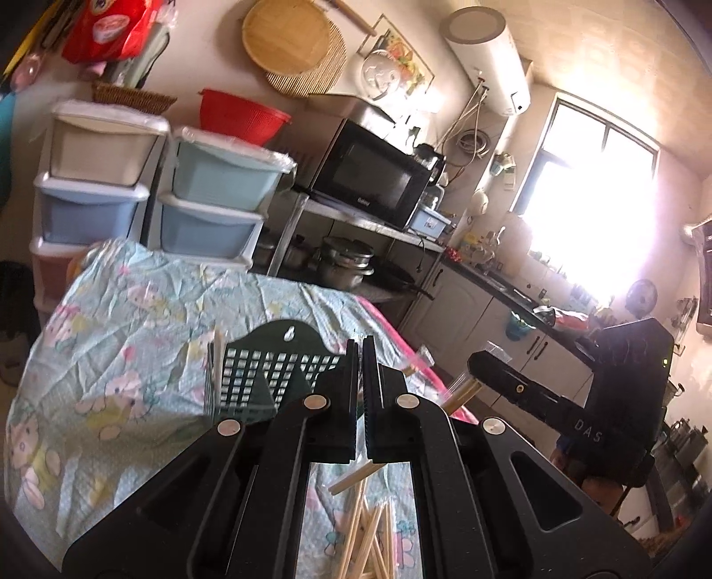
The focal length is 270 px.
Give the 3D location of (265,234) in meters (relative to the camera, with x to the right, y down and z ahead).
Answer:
(-0.380, -0.213, 1.117)

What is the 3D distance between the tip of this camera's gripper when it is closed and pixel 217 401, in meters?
0.149

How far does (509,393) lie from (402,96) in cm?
154.4

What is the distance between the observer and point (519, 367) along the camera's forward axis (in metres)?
1.364

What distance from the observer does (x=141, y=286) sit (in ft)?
1.309

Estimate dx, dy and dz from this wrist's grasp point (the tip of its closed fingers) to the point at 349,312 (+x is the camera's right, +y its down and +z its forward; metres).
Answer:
(-0.014, 0.041, 0.595)

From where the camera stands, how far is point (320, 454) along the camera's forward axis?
0.064m

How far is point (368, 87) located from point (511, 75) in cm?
99.2

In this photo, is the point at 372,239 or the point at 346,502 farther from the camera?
the point at 372,239

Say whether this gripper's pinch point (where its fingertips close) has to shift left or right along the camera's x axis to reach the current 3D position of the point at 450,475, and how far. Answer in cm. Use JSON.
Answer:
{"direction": "right", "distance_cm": 2.1}

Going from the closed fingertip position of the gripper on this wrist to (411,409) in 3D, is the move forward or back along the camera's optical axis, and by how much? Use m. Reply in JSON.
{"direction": "back", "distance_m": 0.058}

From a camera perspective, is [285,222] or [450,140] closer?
[285,222]

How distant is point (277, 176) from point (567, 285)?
2.055 meters

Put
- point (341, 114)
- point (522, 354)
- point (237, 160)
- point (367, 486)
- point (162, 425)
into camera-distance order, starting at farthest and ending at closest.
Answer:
point (522, 354) → point (341, 114) → point (237, 160) → point (367, 486) → point (162, 425)

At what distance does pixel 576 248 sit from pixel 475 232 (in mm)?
878

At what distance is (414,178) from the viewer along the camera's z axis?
90.8 cm

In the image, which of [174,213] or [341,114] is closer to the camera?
[174,213]

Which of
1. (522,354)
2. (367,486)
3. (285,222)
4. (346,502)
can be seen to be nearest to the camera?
(346,502)

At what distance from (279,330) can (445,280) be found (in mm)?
1544

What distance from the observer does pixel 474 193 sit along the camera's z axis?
70.40 inches

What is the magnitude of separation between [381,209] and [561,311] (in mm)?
1255

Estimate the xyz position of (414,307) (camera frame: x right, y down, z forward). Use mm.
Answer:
(398, 156, 1798)

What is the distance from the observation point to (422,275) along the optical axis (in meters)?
1.723

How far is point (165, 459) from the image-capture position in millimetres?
193

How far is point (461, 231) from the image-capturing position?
1.947 meters

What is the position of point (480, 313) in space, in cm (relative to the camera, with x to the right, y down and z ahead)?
(75.9, 17.6, 153.2)

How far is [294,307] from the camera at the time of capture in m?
0.616
